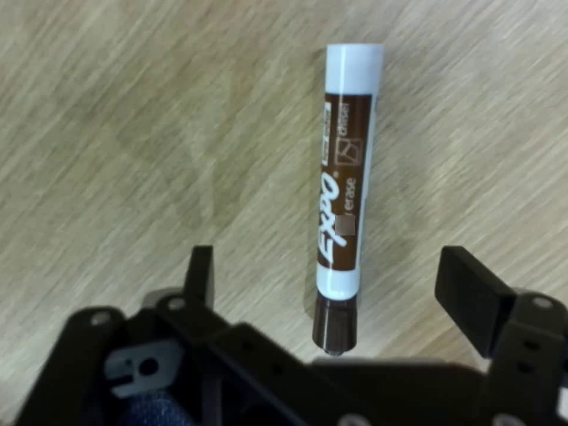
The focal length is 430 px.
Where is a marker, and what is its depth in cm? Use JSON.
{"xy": [354, 60], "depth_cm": 14.0}
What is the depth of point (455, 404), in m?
0.08
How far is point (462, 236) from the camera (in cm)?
17.7
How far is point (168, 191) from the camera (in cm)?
17.0
